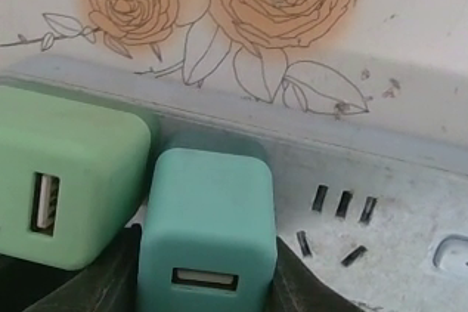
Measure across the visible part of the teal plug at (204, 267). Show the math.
Actual size ≈ 2.6 cm
Opposite edges: (138, 259), (272, 276)
Size in pixels = √((272 − 138)² + (276 − 259)²) = 135 px
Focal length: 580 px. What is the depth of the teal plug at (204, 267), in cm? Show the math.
Distance = focal length × actual size ÷ size in pixels = 580 × 2.6 ÷ 135 = 11.2 cm
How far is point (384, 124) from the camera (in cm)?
16.8
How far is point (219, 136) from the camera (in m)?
0.147
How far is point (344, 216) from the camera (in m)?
0.150
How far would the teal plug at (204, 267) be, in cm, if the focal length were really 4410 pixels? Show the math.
Distance = focal length × actual size ÷ size in pixels = 4410 × 2.6 ÷ 135 = 84.9 cm
